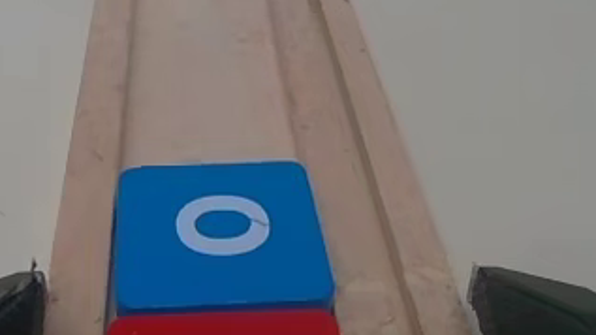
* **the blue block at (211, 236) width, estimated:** 31 millimeters.
